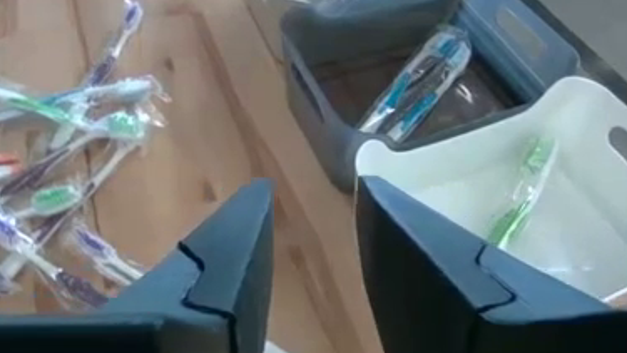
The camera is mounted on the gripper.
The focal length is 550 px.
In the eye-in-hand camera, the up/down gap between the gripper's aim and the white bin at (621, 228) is 6.1 inches down.
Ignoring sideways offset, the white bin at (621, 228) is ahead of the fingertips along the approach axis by 9.2 inches.
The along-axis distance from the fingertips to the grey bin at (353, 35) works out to 14.4 inches.
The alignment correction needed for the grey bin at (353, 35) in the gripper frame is 2.2 inches right and 1.9 inches down.
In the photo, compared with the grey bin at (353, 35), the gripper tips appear lower.
